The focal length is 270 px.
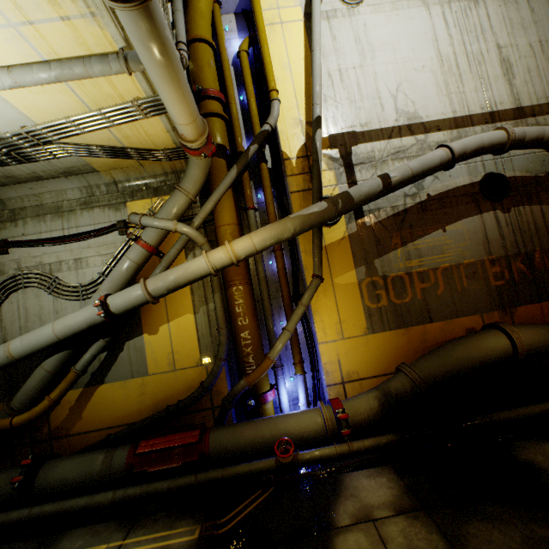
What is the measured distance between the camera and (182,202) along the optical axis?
21.5ft

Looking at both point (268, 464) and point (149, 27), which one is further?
point (268, 464)

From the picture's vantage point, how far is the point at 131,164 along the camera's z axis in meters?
6.79

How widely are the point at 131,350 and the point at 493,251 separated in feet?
32.1

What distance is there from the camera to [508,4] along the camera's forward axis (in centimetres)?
811

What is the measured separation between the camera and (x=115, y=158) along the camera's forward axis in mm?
6238

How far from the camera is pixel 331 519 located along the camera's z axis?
3967 mm

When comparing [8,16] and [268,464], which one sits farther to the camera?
[268,464]

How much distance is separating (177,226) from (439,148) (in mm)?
6351

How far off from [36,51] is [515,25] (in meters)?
12.0

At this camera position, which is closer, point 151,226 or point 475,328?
point 151,226

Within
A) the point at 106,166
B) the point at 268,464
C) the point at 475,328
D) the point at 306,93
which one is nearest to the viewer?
the point at 268,464

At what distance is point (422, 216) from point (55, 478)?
401 inches

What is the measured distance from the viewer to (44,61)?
12.8ft

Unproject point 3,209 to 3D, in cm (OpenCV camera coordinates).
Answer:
(-701, -168, 711)

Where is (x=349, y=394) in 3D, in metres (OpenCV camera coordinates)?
(1.89, 3.01, 6.89)

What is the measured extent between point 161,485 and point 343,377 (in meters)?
4.44

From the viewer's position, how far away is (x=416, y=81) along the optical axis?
7789mm

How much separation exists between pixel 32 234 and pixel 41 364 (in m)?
3.35

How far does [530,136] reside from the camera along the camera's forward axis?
6406 millimetres

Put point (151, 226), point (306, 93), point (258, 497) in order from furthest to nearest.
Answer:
point (306, 93) > point (151, 226) > point (258, 497)

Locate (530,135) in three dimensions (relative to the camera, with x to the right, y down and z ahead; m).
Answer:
(5.97, -3.25, 6.40)

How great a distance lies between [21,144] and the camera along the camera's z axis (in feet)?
17.4
